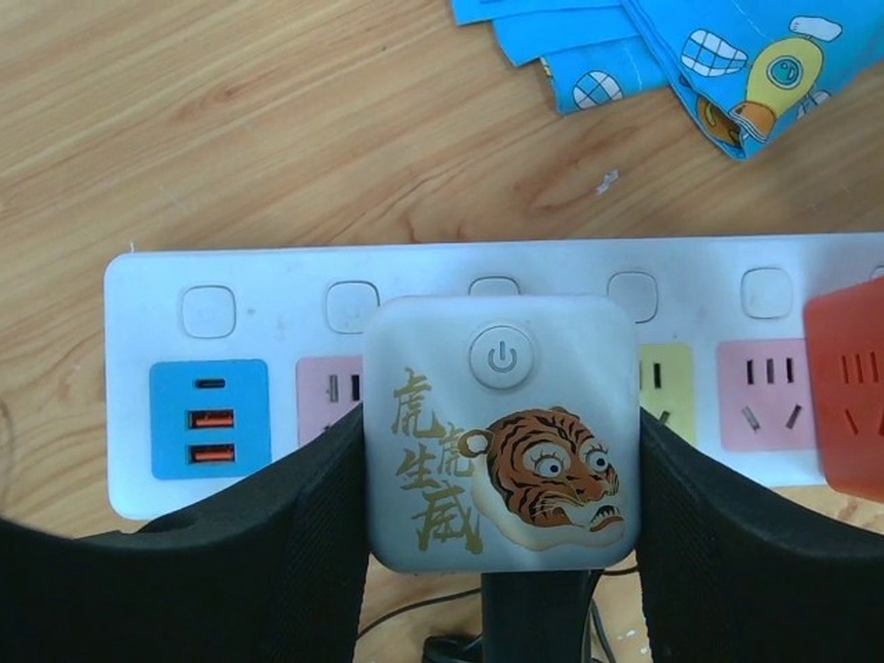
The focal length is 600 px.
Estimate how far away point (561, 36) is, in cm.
20.4
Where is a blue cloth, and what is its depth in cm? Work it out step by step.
Position in the image: (604, 72)
Opposite edges: (552, 85), (655, 59)
Size in the image = √((655 - 552)² + (85 - 59)²) = 106 px
Real size ≈ 3.8 cm
Depth = focal length × real size / size in the image = 600 × 3.8 / 106 = 21.5 cm
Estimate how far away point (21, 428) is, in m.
0.197
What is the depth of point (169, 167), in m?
0.202
